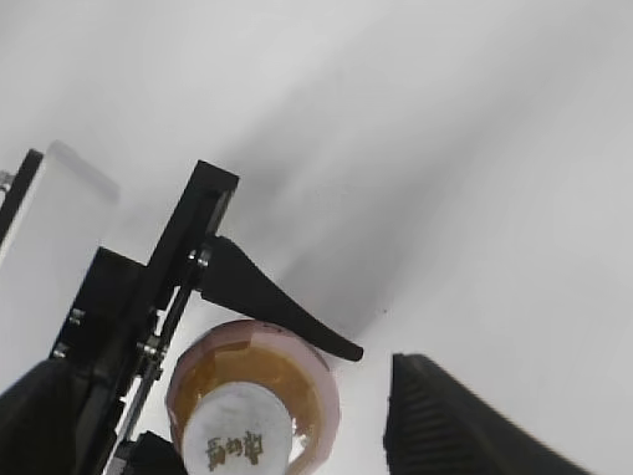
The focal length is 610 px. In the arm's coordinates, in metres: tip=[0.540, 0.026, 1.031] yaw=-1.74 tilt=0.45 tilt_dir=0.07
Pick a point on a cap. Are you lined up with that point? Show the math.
Cap: pixel (238, 440)
Spot straight below the gripper: (255, 354)
Gap right in the picture ≈ -0.002 m
Gap up in the picture ≈ -0.018 m
Picture right, in the arm's axes = (cos(yaw), sin(yaw)) = (cos(-1.74), sin(-1.74)) = (-0.168, -0.986)
Picture up, in the arm's axes = (-sin(yaw), cos(yaw)) = (0.986, -0.168)
Move = gap right × picture right + gap up × picture up = -0.002 × (-0.168, -0.986) + (-0.018) × (0.986, -0.168) = (-0.017, 0.005) m
New position = tip + move = (0.540, 0.026) + (-0.017, 0.005) = (0.523, 0.031) m
Distance to move = √((-0.017)² + 0.005²) = 0.018 m
Lined up (within 0.02 m)? 0.018 < 0.02, so yes
